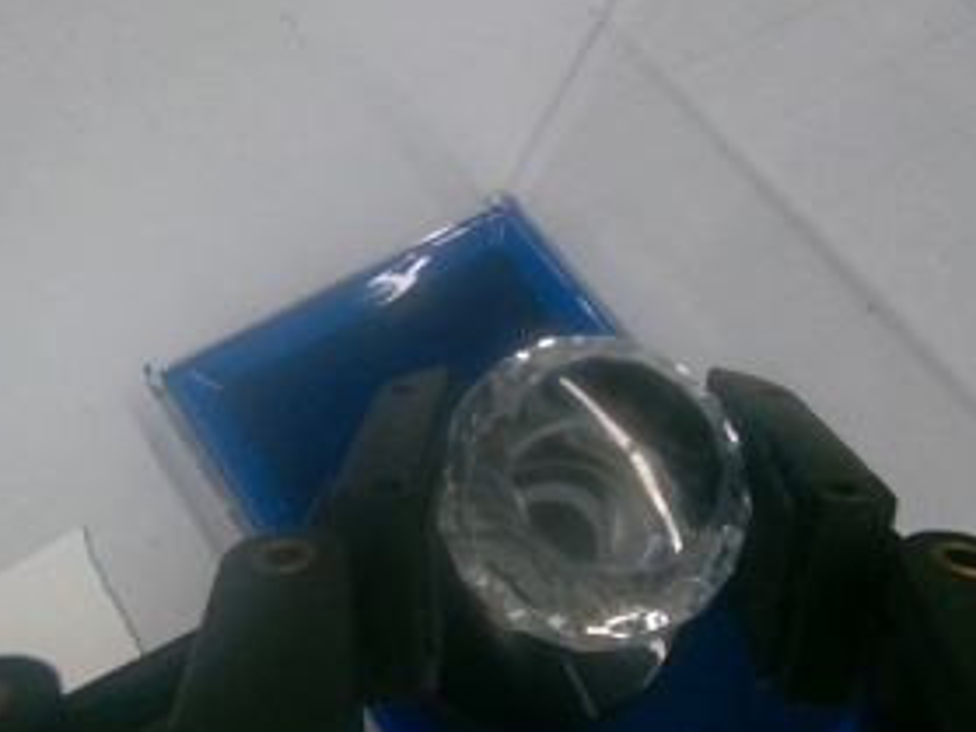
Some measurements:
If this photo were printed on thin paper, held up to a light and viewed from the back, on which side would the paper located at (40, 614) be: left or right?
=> right
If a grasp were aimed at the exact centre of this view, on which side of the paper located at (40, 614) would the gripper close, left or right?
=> right
